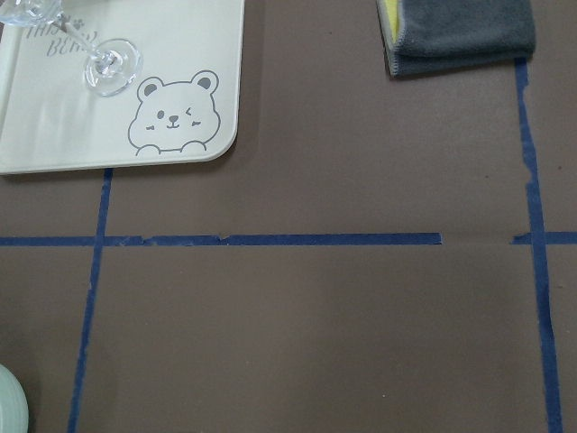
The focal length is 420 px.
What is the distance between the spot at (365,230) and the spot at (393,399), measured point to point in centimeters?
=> 13.6 cm
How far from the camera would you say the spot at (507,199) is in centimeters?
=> 34.0 cm
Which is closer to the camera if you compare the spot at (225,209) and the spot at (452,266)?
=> The spot at (452,266)
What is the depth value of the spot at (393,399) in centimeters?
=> 32.5 cm
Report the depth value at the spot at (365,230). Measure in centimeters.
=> 36.0 cm
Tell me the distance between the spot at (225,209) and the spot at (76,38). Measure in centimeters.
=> 22.5 cm
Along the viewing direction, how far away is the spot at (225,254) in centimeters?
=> 38.5 cm
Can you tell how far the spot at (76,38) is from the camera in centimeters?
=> 40.8 cm
